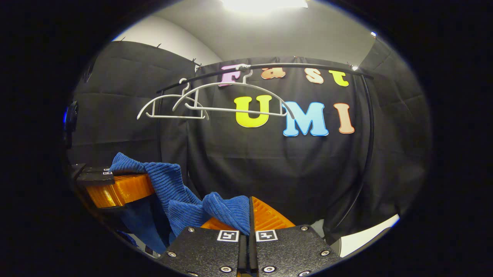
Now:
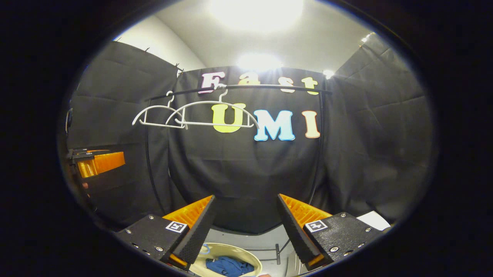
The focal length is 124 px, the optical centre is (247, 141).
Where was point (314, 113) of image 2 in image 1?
[346, 106]
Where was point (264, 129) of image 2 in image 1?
[294, 122]
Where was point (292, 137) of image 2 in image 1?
[325, 133]
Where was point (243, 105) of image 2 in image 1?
[269, 97]
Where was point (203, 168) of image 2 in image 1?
[225, 167]
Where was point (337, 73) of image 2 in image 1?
[363, 64]
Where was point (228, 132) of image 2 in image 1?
[253, 127]
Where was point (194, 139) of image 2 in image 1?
[216, 135]
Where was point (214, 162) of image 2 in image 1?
[238, 160]
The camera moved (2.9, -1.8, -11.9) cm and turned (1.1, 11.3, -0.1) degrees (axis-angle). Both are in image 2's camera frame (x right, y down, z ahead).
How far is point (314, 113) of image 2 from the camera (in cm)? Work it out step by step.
Match in image 1: (346, 106)
Lens distortion: too large to triangulate
Depth by eye: about 105.2 cm
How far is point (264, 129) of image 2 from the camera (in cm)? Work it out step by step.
Match in image 1: (294, 122)
Lens distortion: small
With the camera's turn undone = (294, 122) rotated by (-1.1, -11.3, 0.1) degrees = (268, 125)
Disparity in x = 268 - 264 = 4 px, too small to triangulate
Depth by eye: about 103.3 cm
